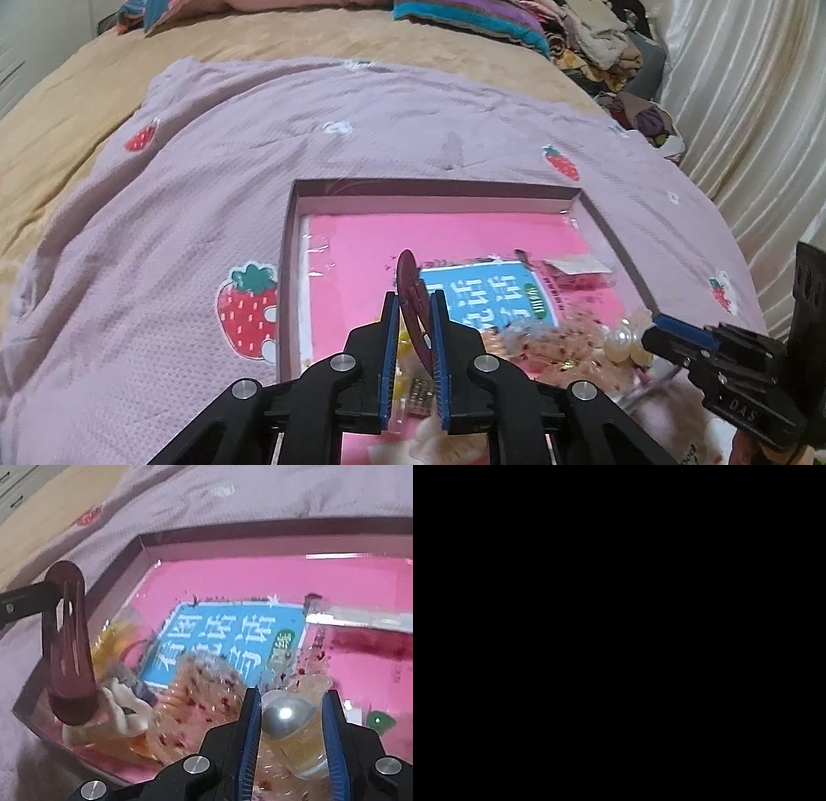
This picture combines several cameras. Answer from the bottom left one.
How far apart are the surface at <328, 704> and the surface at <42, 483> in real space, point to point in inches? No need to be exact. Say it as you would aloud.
one hundred two inches

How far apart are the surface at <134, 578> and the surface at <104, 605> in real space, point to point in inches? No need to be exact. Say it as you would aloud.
two inches

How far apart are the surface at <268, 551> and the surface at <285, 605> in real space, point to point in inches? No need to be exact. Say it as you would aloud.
three inches

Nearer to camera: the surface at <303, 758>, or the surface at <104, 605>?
the surface at <303, 758>

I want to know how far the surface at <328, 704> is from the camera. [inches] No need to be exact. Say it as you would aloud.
four inches

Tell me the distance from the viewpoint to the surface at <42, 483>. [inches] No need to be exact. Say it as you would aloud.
eighty-two inches

